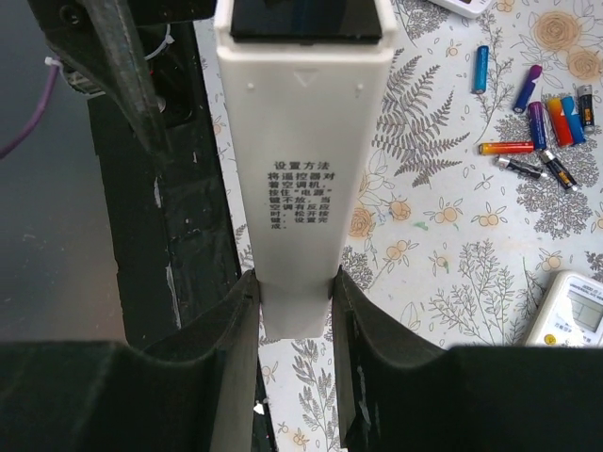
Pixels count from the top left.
Q: In terms of distance from the camera, by what margin does point (525, 178) exceed point (351, 293)? A rough figure will do.
A: approximately 211 mm
Q: I want the one farther from the camera, point (329, 71) or point (365, 255).
A: point (365, 255)
Q: Let me check the distance from point (244, 334) to point (351, 293). A rough figure will do.
A: approximately 42 mm
Q: What's the depth of point (292, 403) in this frame? A rough figure will do.
A: approximately 326 mm
Q: Tell me the distance from the viewpoint to point (118, 176). A rough figure will do.
A: approximately 375 mm
Q: How far from the camera would you say point (244, 334) is? A rough figure will do.
A: approximately 83 mm
